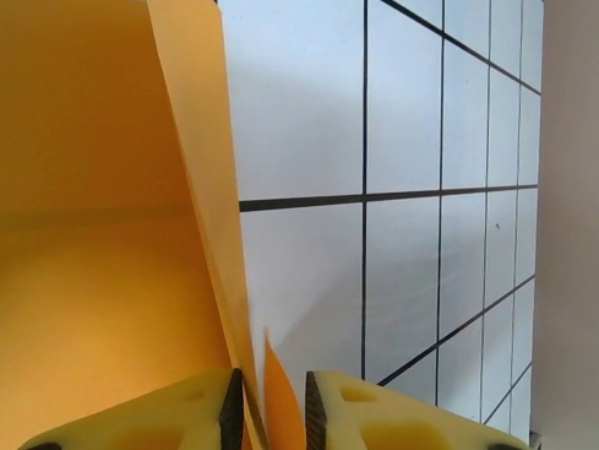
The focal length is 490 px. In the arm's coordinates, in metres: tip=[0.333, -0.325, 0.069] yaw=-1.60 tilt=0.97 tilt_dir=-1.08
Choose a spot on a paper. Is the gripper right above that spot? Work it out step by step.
Paper: pixel (37, 223)
Where the gripper would land: (104, 338)
Error right in the picture ≈ -0.018 m
Error up in the picture ≈ 0.031 m
Picture right, in the arm's axes = (cos(yaw), sin(yaw)) = (cos(-1.60), sin(-1.60)) = (-0.029, -1.000)
Picture up, in the arm's axes = (-sin(yaw), cos(yaw)) = (1.000, -0.029)
Move = error right · picture right + error up · picture up = -0.018 · (-0.029, -1.000) + 0.031 · (1.000, -0.029) = (0.032, 0.017) m
Goal = tip + move = (0.333, -0.325) + (0.032, 0.017) = (0.365, -0.308) m
Distance to move = √(0.032² + 0.017²) = 0.036 m
Lined up (within 0.02 m)? 0.036 ≥ 0.02, so no
